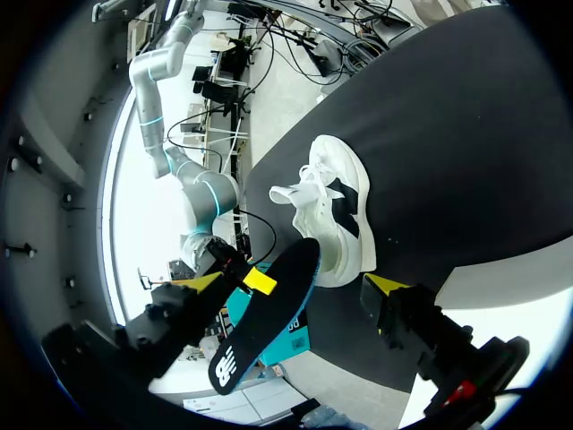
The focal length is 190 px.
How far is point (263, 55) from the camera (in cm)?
261.3
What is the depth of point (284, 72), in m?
2.024
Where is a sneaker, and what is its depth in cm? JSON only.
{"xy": [329, 196], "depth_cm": 29.4}
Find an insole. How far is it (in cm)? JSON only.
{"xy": [269, 313], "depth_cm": 19.6}
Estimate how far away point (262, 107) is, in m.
2.557
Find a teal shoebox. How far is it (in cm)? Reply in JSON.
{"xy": [293, 340], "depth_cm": 46.0}
